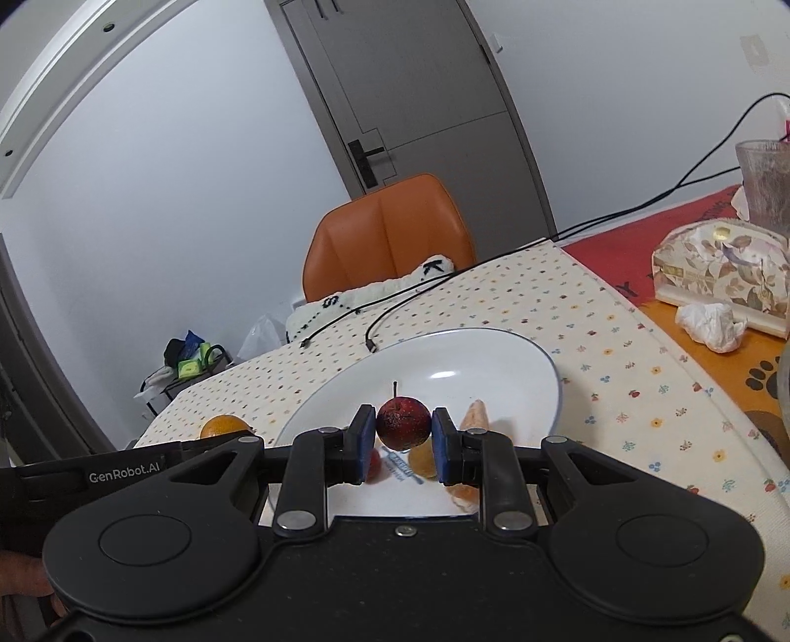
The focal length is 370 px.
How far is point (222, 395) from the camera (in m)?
0.506
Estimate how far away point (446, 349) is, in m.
0.307
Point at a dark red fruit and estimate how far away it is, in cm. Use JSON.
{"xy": [401, 420], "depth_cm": 13.0}
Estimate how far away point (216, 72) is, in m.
1.341
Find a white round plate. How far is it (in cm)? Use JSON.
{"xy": [451, 369], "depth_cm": 30.0}
